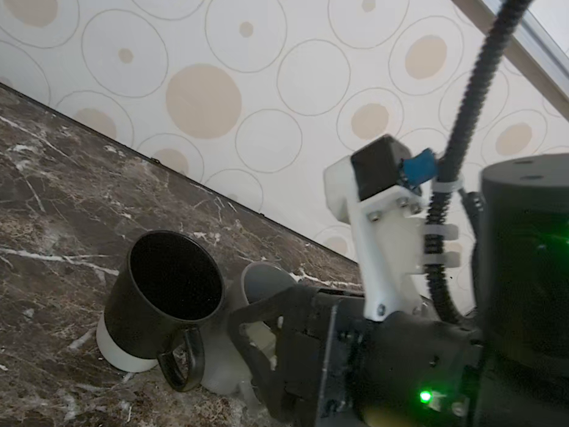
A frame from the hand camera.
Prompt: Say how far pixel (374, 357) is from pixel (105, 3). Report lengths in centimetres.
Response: 51 centimetres

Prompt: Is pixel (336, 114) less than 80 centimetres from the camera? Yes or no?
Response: yes

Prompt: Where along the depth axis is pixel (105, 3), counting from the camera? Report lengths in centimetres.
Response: 51 centimetres

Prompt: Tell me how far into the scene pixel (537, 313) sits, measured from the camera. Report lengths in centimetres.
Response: 13 centimetres

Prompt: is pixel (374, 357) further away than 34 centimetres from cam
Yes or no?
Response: no

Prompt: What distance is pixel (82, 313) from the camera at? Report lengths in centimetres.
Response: 38 centimetres

